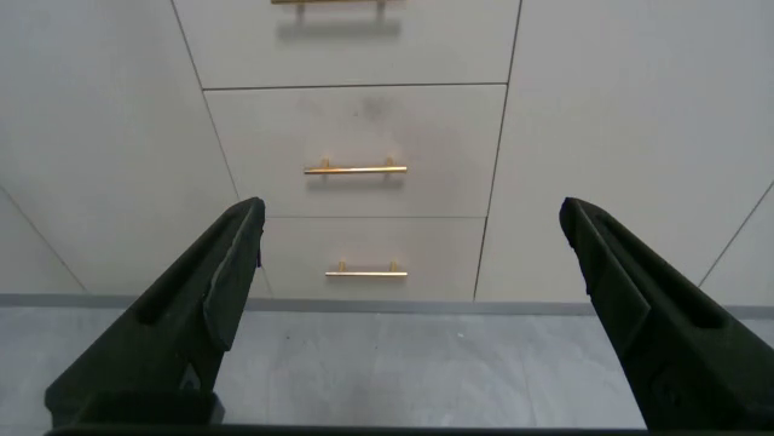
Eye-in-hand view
What is the maximum extent of the drawers? -> 39.5 cm.
Depth of the drawers from the viewer? -> 56.5 cm.
